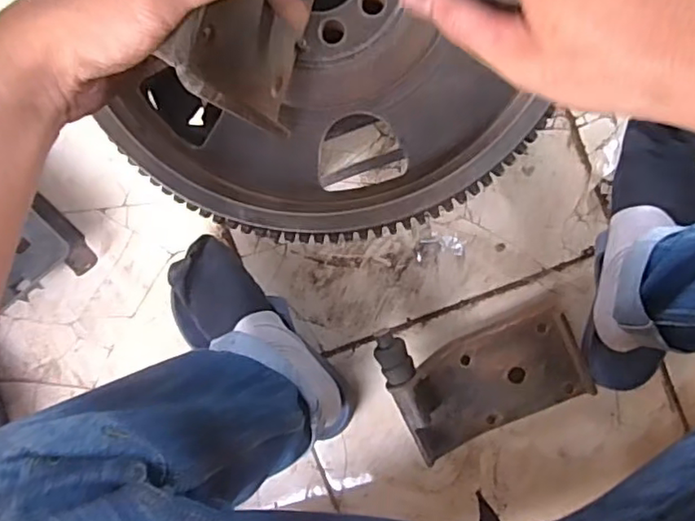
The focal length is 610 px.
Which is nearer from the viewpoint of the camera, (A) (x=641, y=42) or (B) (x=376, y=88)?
(A) (x=641, y=42)

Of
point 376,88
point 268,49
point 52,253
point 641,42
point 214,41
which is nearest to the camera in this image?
point 641,42

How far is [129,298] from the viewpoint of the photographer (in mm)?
719

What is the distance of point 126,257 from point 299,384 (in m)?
0.29

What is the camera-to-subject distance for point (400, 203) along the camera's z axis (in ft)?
1.14

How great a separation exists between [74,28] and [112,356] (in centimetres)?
54.2

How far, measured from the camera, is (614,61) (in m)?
0.21

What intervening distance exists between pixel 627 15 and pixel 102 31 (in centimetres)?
19.6

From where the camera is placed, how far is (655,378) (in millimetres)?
682

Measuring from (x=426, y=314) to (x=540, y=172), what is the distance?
204 millimetres

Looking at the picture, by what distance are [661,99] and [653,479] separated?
303 mm

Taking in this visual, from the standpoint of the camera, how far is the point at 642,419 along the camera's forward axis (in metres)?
0.69

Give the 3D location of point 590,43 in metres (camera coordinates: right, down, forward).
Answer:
(0.082, -0.074, 0.206)

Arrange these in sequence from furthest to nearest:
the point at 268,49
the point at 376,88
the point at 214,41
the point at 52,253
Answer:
the point at 52,253 > the point at 376,88 > the point at 268,49 > the point at 214,41

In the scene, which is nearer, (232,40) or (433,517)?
(232,40)

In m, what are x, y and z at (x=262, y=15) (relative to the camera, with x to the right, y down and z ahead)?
(-0.044, -0.126, 0.316)

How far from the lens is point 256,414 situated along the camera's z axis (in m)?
0.47

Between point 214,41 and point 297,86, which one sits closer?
point 214,41

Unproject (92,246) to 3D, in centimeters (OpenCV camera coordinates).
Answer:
(-29.5, -1.6, 71.4)

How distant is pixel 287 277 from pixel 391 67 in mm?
373

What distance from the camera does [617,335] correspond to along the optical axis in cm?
61.5

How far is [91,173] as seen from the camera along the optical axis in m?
0.71

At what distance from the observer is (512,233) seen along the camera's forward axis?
26.98 inches
